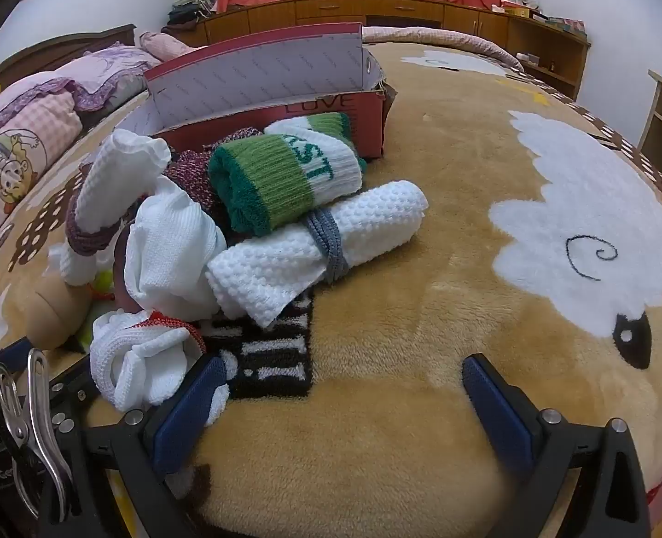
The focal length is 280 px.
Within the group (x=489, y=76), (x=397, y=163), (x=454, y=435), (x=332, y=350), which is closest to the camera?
(x=454, y=435)

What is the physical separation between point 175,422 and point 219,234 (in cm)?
7.3

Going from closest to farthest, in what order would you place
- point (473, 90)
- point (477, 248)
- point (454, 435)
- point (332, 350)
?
point (454, 435)
point (332, 350)
point (477, 248)
point (473, 90)

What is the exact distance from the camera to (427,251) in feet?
0.45

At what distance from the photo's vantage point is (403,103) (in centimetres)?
27.1

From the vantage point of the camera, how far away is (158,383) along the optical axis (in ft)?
0.26

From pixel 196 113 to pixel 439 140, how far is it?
0.942 ft

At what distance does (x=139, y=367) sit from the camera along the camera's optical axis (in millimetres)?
76

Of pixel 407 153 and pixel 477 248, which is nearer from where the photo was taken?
pixel 477 248

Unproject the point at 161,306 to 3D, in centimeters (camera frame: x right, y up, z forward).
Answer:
(-5.9, -1.3, 8.6)

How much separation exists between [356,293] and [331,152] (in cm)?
6.2

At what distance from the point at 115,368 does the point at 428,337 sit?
121 mm

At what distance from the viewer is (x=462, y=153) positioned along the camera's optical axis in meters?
0.19

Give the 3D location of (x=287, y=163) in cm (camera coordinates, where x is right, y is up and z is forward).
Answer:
(-1.7, 4.2, 10.6)

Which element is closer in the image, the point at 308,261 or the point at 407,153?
the point at 308,261

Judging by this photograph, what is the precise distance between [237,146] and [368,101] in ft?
0.33

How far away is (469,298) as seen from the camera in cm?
11.6

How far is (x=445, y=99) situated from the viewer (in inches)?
11.25

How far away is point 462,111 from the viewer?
0.26 metres

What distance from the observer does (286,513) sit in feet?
0.21

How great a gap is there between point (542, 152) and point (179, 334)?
313 mm

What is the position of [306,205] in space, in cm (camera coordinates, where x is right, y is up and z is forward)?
(-1.0, 2.6, 11.2)

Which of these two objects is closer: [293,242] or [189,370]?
[189,370]
